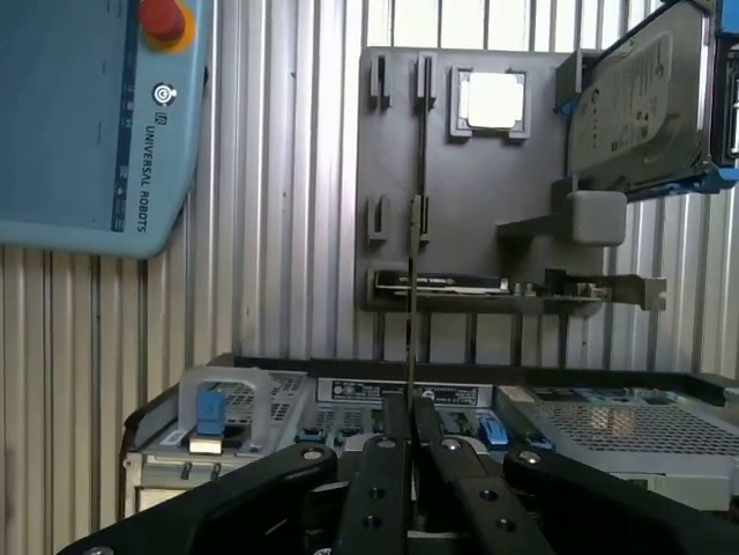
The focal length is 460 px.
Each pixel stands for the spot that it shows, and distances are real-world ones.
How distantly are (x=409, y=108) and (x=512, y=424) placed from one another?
10.14 inches

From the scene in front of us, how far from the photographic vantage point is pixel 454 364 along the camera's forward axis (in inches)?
14.74

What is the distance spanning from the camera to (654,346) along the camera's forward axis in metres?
0.393

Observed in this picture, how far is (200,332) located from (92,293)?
9.7cm

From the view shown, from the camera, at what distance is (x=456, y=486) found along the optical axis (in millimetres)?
88

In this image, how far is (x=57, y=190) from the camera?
0.343 metres

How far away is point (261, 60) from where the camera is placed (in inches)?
14.77

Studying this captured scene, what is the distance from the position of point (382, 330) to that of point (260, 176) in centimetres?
16.5

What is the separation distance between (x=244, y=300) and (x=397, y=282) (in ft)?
0.475

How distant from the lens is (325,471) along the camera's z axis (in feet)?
0.330

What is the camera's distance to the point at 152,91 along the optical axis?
0.334 metres

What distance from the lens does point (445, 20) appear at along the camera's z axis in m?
0.376

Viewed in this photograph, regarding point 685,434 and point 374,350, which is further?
point 374,350

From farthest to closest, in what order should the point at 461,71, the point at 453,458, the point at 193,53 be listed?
the point at 461,71 → the point at 193,53 → the point at 453,458

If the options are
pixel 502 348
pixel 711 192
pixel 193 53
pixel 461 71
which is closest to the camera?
pixel 711 192

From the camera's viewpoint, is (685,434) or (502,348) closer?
(685,434)

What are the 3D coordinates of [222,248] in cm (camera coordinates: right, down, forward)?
(-12.2, -2.9, 37.9)

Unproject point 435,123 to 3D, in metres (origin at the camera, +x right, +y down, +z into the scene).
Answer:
(0.055, -0.131, 0.372)

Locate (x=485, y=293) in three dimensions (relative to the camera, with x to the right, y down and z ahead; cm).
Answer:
(7.8, 0.7, 30.4)

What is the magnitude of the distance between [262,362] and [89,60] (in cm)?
26.6

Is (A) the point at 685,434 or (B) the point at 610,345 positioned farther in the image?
(B) the point at 610,345

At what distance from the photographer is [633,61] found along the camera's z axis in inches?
11.18

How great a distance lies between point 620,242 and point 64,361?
42.4 cm
